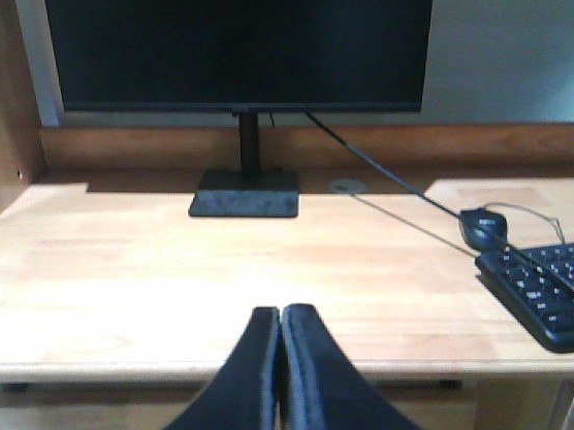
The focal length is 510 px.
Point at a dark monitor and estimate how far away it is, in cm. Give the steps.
Location: (245, 51)
Edge pixels: (62, 100), (421, 100)
Size in pixels = 421 − 62 = 359 px
True size ≈ 53.9 cm
Distance = focal length × true size ÷ size in pixels = 510 × 53.9 ÷ 359 = 76.6 cm
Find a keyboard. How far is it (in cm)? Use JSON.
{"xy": [554, 317], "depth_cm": 54.5}
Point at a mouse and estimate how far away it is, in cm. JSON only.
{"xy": [492, 222], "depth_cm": 72.3}
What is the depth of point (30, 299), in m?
0.619
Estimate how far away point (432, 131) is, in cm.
96.9
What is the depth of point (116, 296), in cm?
62.4
